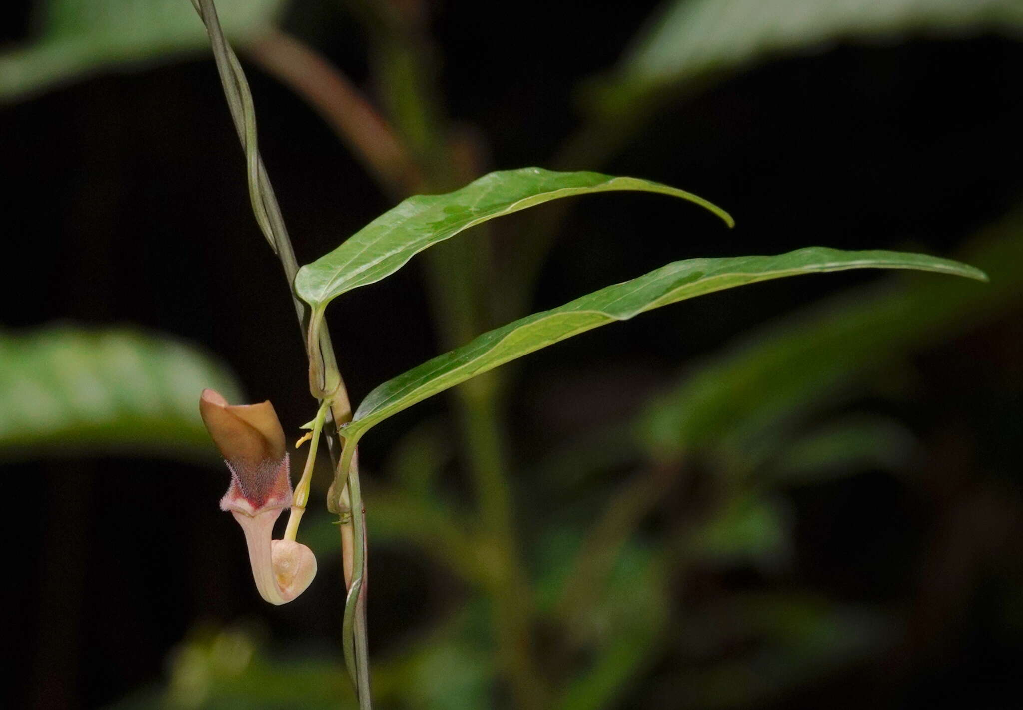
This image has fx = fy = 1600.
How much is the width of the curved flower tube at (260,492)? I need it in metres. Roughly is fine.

Around 0.01 metres

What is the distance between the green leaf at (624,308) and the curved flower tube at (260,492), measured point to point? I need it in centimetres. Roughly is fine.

Around 6 centimetres

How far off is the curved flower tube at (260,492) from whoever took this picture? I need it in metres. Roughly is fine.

Around 0.23 metres

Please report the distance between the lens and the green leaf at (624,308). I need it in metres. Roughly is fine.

Around 0.24 metres

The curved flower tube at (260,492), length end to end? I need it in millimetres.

Around 32 millimetres

